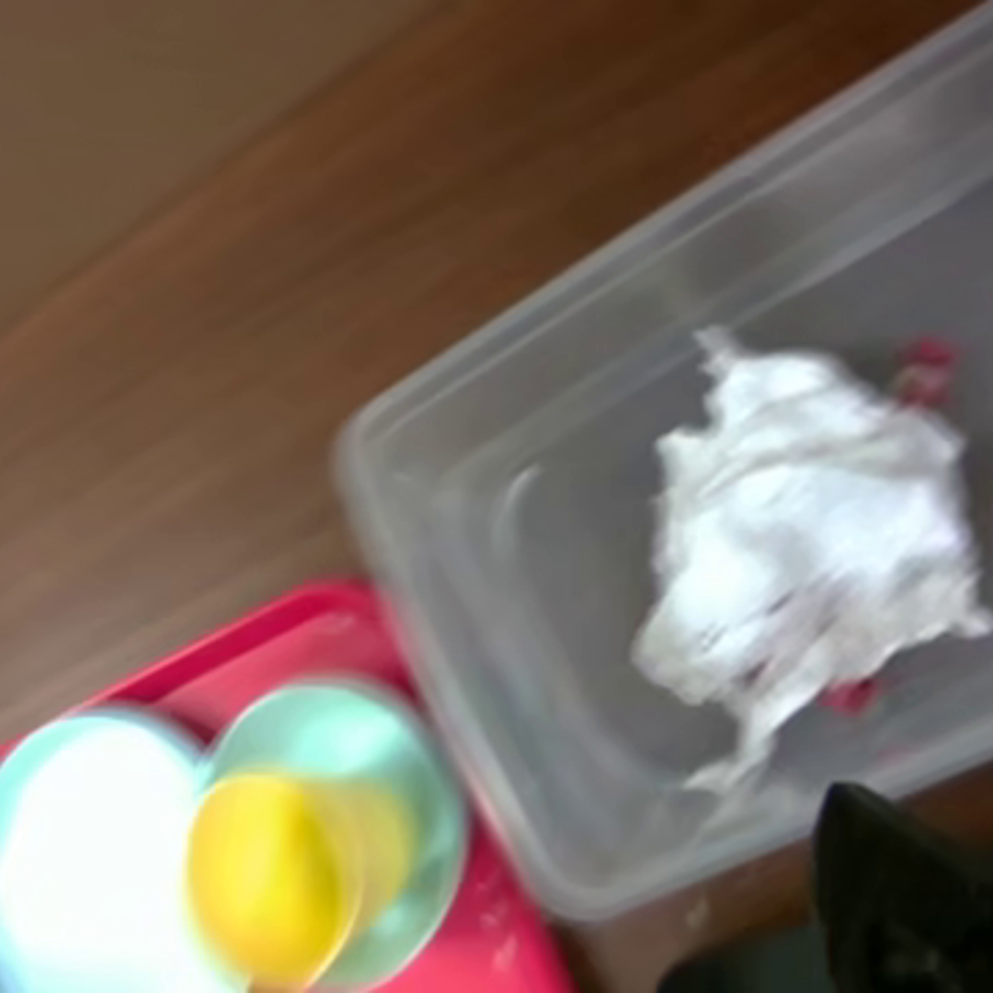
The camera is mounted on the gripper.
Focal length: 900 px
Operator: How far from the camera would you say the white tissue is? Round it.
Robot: Seen from the camera, the white tissue lies at a depth of 12 inches.
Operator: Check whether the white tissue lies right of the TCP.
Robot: Yes
